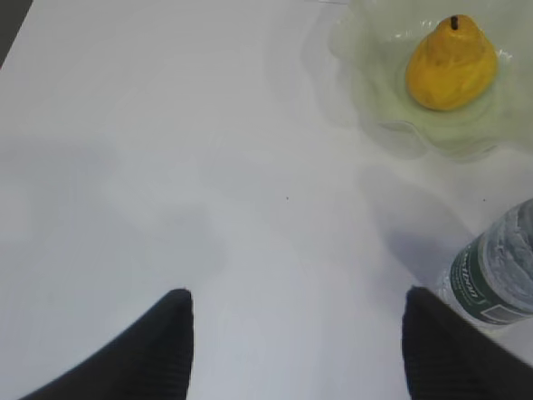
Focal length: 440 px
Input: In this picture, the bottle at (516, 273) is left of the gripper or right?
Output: Right, judging by the image.
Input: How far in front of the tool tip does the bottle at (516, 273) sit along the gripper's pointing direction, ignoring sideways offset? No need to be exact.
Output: 11 centimeters ahead.
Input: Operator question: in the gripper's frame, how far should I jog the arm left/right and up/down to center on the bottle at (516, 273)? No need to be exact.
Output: The gripper should go 12 centimeters right and 5 centimeters down.
